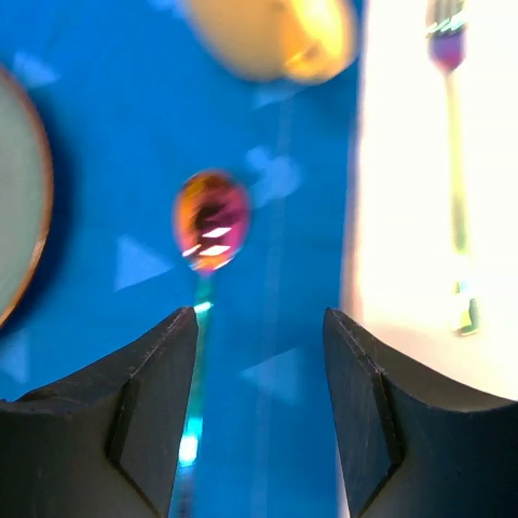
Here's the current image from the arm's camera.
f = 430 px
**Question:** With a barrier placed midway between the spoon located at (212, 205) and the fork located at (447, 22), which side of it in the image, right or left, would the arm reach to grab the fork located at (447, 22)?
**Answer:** Right

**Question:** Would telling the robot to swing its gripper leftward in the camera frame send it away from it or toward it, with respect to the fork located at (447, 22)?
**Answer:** Away from it

